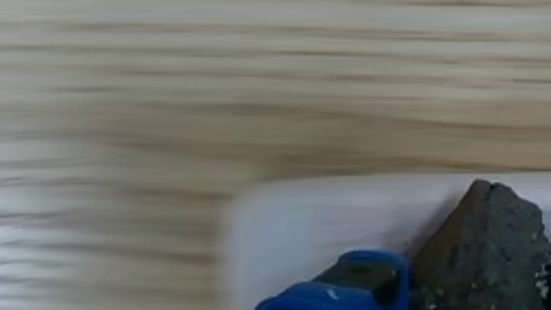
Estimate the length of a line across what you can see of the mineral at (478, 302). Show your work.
Physical size ≈ 2.0 cm
Edges: (411, 300), (545, 305)
Apparent size = √((545 - 411)² + (305 - 300)²) = 134 px
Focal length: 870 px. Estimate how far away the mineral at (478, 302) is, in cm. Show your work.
Distance from the camera = focal length · physical size / apparent size = 870 · 2.0 / 134 = 13.0 cm
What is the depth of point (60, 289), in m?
0.135
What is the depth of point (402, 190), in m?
0.115
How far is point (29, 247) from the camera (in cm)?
13.2
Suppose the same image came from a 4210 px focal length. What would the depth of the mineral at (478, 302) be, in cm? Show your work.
Distance from the camera = focal length · physical size / apparent size = 4210 · 2.0 / 134 = 62.8 cm
